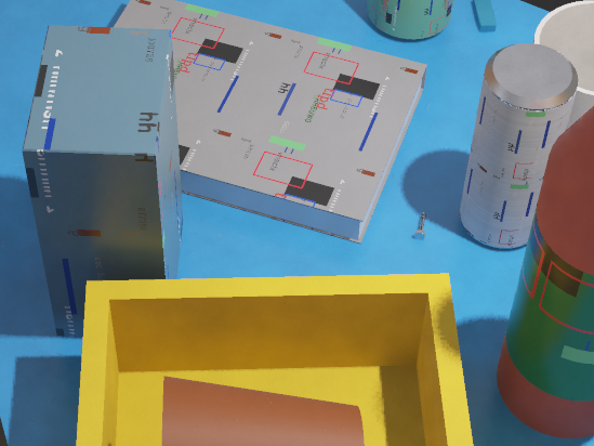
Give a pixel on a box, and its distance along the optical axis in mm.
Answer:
[104,162], 712 mm

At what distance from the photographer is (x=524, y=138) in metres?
0.80

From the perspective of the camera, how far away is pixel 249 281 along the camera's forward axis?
0.77 metres

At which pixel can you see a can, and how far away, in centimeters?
(514, 141), 80.6 centimeters

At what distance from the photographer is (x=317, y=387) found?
815 millimetres

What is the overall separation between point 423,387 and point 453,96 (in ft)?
0.83

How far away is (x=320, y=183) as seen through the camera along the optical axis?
2.907ft

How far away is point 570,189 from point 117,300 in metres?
0.25

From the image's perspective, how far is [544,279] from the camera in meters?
0.71

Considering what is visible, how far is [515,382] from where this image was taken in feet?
2.59

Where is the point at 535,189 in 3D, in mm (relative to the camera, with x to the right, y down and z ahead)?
(142, -20, 840)

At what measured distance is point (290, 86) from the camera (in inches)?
36.99

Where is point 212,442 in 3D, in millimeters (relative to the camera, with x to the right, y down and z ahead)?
(-40, 104, 669)

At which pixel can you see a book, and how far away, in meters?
(282, 116), 0.922 meters

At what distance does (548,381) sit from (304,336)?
13.8cm

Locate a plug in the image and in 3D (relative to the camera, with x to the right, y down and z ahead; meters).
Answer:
(484, 12), at (0.135, -0.152, 1.014)

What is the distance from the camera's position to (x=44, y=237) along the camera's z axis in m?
0.76
